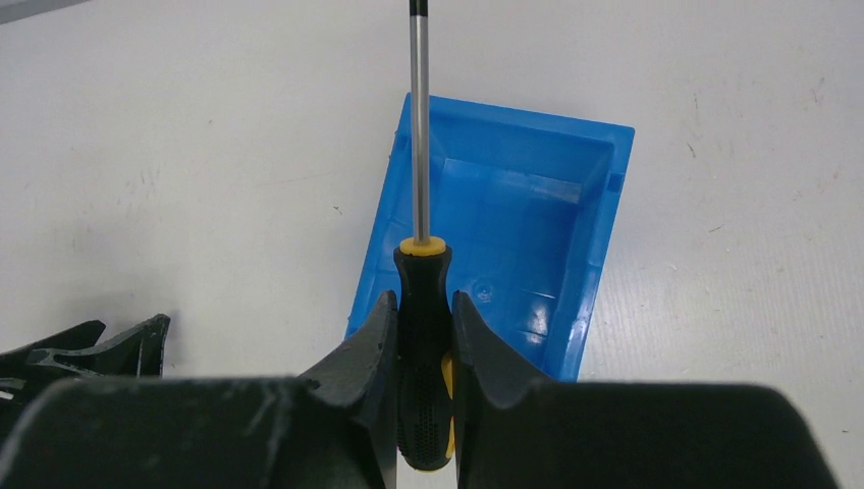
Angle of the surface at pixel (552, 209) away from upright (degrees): 89
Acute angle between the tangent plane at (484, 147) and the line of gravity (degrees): 2
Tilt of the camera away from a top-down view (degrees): 13
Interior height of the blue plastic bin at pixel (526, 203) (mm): 110
